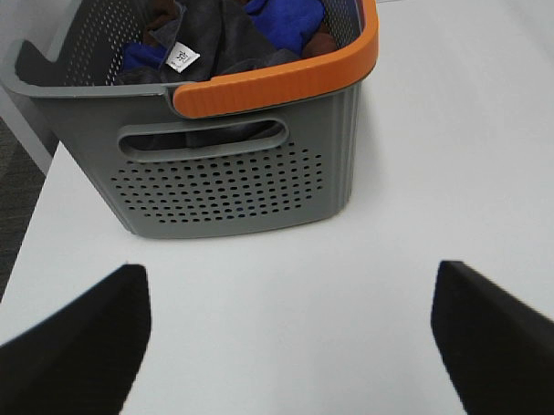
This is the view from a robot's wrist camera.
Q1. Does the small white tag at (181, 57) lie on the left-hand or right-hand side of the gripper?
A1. left

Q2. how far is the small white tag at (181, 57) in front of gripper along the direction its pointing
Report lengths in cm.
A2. roughly 35.1 centimetres

